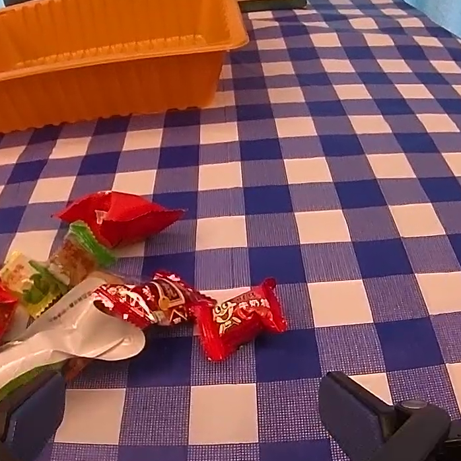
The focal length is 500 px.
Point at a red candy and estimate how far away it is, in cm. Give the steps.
Location: (164, 299)
Edges: (149, 281), (160, 324)
Apparent size = √((160 − 149)² + (324 − 281)²) = 44 px
Real size ≈ 2.0 cm
Distance = focal length × real size ÷ apparent size = 500 × 2.0 ÷ 44 = 22.7 cm
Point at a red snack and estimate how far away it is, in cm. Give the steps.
Location: (120, 218)
Edges: (109, 247), (126, 193)
Apparent size = √((126 − 109)² + (247 − 193)²) = 57 px
Real size ≈ 3.0 cm
Distance = focal length × real size ÷ apparent size = 500 × 3.0 ÷ 57 = 26.3 cm
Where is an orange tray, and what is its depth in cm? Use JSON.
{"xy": [190, 22], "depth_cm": 48.1}
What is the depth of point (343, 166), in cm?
30.5
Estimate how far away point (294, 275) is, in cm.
24.4
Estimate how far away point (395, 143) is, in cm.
31.7
